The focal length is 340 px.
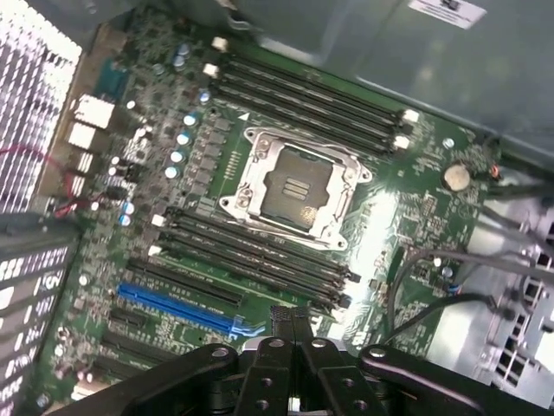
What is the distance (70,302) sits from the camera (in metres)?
0.261

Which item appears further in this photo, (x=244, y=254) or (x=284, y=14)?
(x=244, y=254)

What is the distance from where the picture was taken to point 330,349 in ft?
0.350

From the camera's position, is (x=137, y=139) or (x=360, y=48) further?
(x=137, y=139)

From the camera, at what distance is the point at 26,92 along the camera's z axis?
186mm

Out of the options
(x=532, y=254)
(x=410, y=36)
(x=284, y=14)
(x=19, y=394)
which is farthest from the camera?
(x=532, y=254)

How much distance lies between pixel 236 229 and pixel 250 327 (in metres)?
0.077

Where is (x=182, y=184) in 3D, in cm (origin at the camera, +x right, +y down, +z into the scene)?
(-7.2, -2.1, 26.0)

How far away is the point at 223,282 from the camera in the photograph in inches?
10.31

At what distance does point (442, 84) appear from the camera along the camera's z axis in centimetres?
21.9

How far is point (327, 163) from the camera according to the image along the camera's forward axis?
10.22 inches

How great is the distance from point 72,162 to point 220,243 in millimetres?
120

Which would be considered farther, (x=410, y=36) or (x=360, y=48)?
(x=360, y=48)

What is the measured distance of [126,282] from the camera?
258 millimetres

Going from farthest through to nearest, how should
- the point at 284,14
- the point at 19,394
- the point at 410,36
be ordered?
the point at 19,394, the point at 284,14, the point at 410,36

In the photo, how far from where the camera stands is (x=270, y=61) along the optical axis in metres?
0.258

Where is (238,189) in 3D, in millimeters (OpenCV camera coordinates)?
(-28, -17, 258)

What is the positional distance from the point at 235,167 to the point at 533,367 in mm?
265

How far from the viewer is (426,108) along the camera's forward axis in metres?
0.259

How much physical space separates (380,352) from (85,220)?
23.9 centimetres

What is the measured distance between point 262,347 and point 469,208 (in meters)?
0.227

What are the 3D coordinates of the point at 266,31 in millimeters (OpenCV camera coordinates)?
(-7, -127, 239)

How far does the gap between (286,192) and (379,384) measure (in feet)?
0.576
